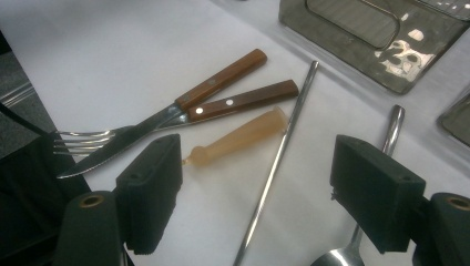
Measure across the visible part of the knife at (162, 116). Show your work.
Physical size: about 20.0 cm
Edges: (63, 178), (264, 53)
Apparent size = sqrt((264 - 63)^2 + (178 - 53)^2) = 237 px
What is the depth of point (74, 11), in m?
0.297
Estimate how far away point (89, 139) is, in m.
0.208
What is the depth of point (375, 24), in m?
0.186
